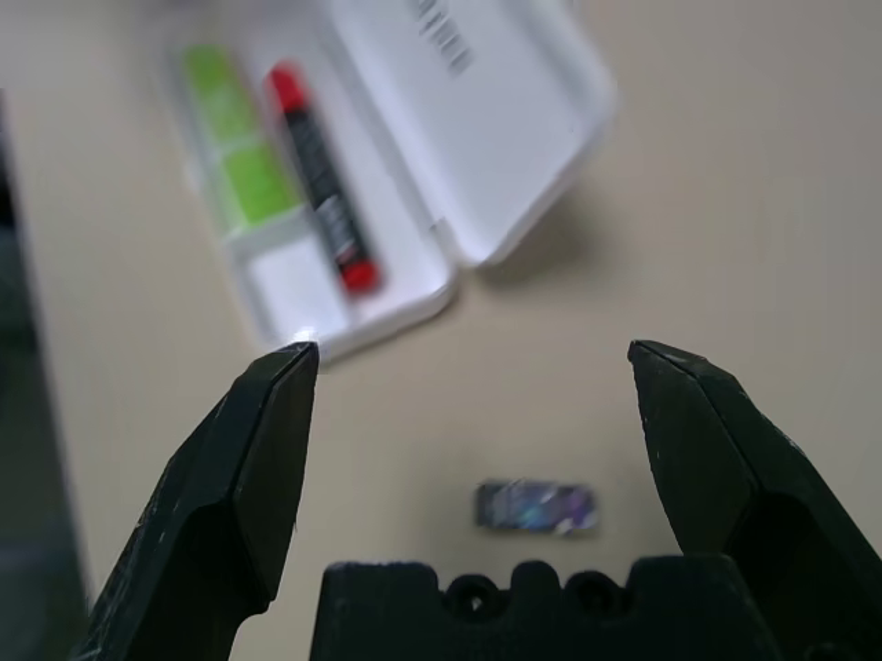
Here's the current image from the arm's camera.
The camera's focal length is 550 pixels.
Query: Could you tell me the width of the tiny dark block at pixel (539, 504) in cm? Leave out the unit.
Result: 1.9
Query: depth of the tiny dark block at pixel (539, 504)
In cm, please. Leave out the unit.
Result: 20.3
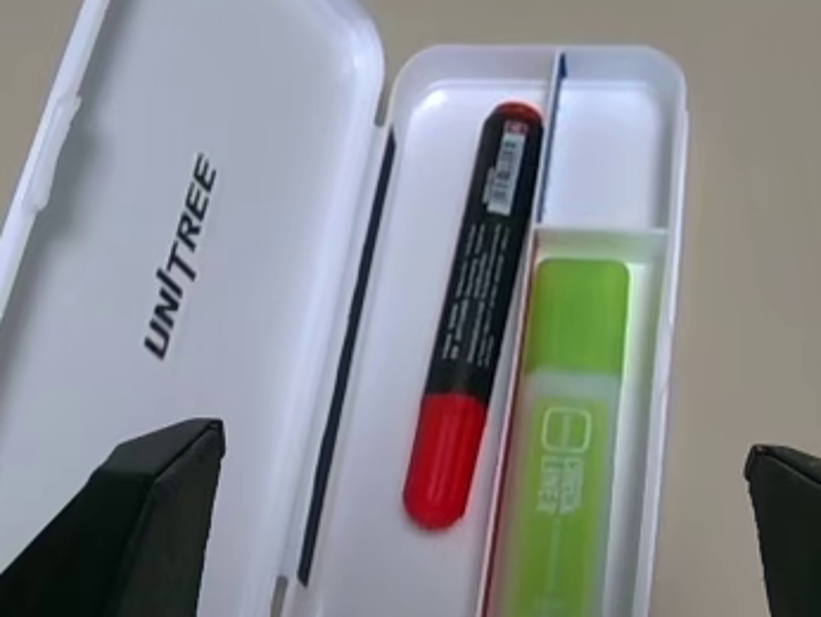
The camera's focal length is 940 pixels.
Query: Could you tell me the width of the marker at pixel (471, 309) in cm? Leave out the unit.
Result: 1.8
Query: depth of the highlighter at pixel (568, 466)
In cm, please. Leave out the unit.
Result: 23.3
